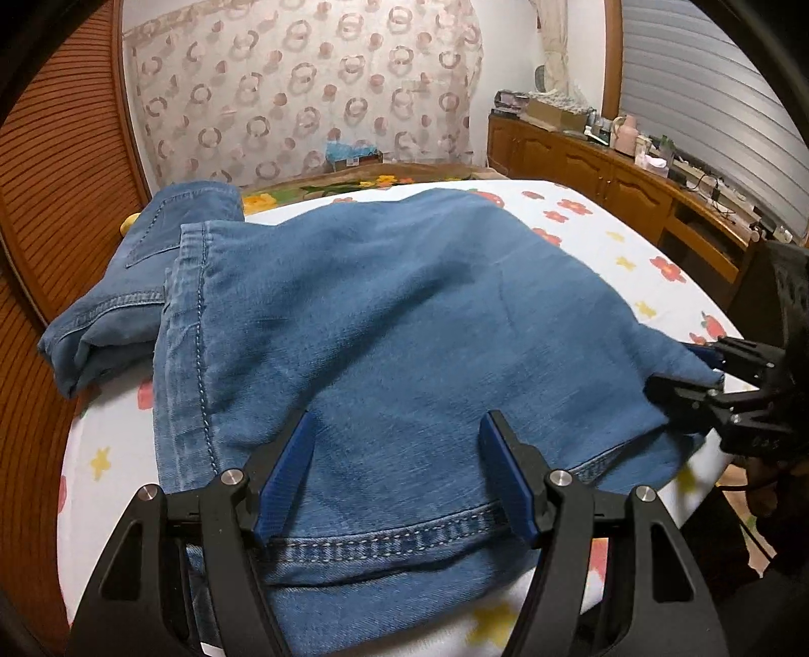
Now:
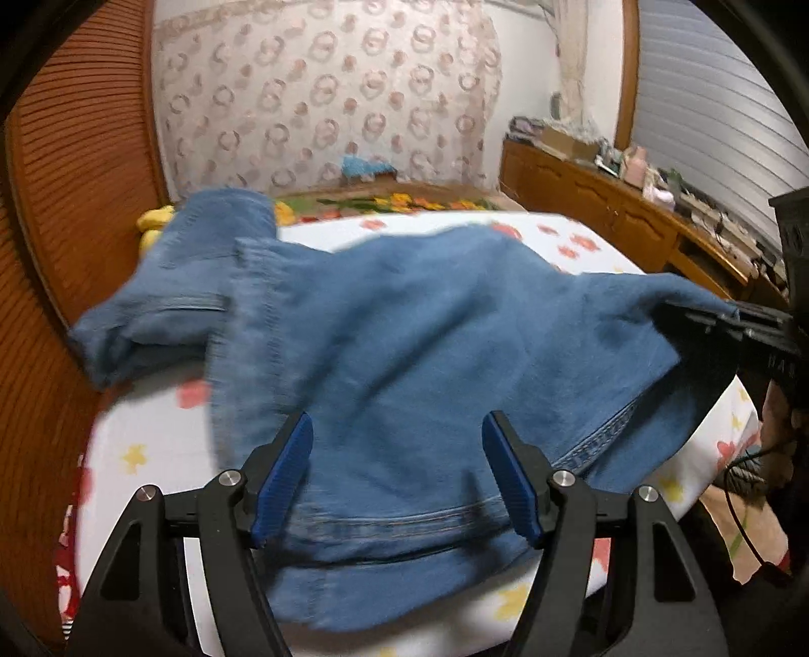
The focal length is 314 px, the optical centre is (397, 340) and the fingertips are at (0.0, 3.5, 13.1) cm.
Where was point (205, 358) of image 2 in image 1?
[153, 355]
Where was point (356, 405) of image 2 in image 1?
[291, 400]
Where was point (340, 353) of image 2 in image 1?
[272, 339]
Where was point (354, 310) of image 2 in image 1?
[292, 288]
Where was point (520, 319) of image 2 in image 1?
[501, 290]
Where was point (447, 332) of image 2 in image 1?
[410, 308]
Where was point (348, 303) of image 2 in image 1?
[285, 281]
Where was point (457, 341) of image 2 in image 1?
[423, 317]
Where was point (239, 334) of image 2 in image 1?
[168, 327]
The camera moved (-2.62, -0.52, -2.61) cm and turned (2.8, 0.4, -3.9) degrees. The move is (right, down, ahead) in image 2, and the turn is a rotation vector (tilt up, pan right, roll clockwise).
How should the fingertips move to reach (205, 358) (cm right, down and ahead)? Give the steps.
In image 1: (153, 355)
Lens distortion: too large to triangulate
Estimated depth ≈ 20.9 cm
Right of the camera ≈ -14.7 cm
Down from the camera ≈ 1.3 cm
From the fingertips = (right, down, depth) − fingertips = (-14.7, 1.3, 20.9) − (0.0, 3.5, 13.1) = (-14.7, -2.2, 7.8) cm
Is that point where the fingertips would close? no
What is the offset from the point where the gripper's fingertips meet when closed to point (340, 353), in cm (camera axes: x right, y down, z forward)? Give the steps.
In image 1: (272, 339)
Lens distortion: too large to triangulate
Estimated depth ≈ 14.9 cm
Right of the camera = (x − centre x) × depth ÷ focal length = (340 − 397) × 14.9 ÷ 314 = -2.7 cm
Down from the camera = (y − centre y) × depth ÷ focal length = (353 − 340) × 14.9 ÷ 314 = 0.6 cm
From the fingertips = (right, down, depth) − fingertips = (-2.7, 0.6, 14.9) − (0.0, 3.5, 13.1) = (-2.7, -2.9, 1.8) cm
Is that point where the fingertips would close? no
